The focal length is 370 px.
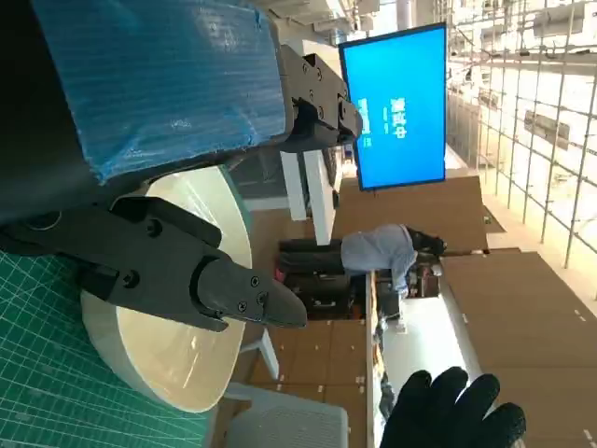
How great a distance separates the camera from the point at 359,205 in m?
4.112

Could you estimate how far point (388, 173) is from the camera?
1460mm

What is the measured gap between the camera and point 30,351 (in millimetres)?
249

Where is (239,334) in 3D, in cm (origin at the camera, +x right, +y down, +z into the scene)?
(-6.9, 12.9, 43.4)

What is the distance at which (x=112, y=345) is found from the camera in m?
0.257

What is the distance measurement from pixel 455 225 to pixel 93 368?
3.852 meters

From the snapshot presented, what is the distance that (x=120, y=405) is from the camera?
322 mm

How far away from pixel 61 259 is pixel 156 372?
5.44 inches

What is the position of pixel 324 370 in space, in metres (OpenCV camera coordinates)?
(0.176, 0.941, 2.389)

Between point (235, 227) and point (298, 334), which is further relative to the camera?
point (298, 334)

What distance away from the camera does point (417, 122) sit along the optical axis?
1.340 meters

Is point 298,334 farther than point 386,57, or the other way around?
point 298,334

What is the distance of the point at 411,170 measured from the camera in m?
1.438

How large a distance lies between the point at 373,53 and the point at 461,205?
301.6 centimetres

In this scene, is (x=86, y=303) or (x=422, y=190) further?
(x=422, y=190)

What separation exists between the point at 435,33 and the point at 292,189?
0.704 m

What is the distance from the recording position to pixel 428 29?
1182 mm

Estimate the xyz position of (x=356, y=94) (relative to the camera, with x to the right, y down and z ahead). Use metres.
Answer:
(0.215, -0.474, 1.315)

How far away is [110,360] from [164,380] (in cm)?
9.7

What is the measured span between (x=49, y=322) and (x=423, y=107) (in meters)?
1.319

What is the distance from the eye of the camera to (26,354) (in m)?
0.246

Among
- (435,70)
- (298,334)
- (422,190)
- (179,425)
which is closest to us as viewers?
(179,425)

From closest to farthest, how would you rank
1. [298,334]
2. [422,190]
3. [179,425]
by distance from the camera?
1. [179,425]
2. [298,334]
3. [422,190]
